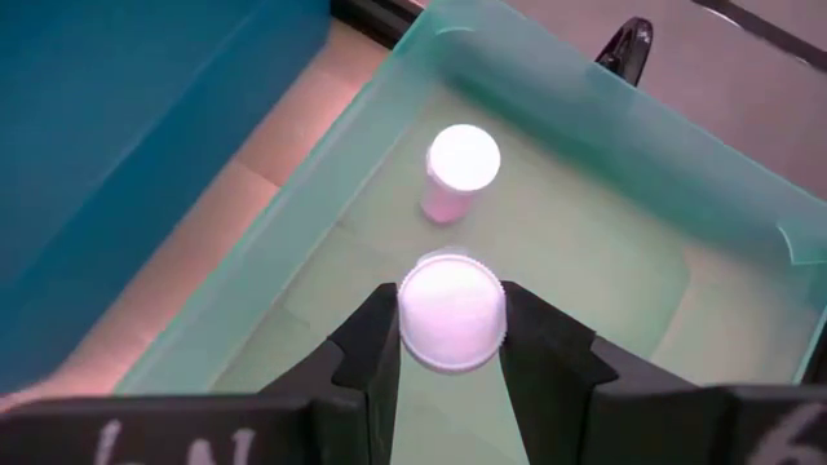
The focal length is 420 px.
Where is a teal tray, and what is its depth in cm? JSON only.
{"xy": [607, 116], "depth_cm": 18.6}
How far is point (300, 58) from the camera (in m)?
0.217
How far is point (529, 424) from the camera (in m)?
0.083
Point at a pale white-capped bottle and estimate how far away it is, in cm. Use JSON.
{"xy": [451, 311], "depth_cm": 9.4}
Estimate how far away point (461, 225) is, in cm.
21.4
